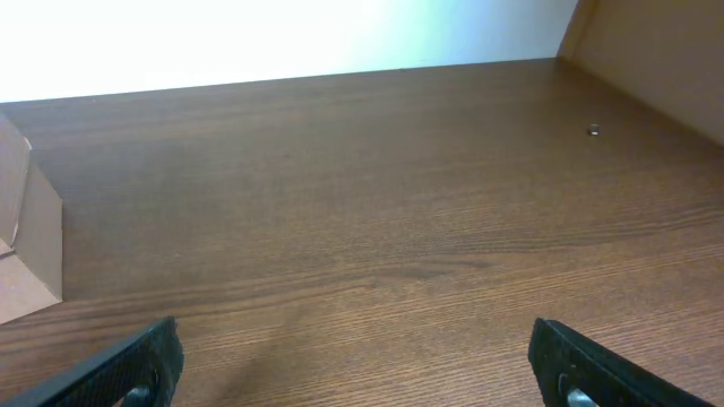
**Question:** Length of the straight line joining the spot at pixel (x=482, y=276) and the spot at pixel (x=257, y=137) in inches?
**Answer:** Somewhere around 12.1 in.

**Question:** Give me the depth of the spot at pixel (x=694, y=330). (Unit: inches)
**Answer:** About 10.2 in from the camera.

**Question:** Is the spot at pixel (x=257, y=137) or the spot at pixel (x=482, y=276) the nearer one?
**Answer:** The spot at pixel (x=482, y=276) is nearer.

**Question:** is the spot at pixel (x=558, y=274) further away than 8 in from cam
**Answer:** yes

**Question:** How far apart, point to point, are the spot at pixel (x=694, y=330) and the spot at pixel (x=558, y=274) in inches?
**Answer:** Somewhere around 3.6 in.

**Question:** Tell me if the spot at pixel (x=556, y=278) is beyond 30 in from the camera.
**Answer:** no

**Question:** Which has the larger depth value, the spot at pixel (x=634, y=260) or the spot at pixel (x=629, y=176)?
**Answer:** My answer is the spot at pixel (x=629, y=176).

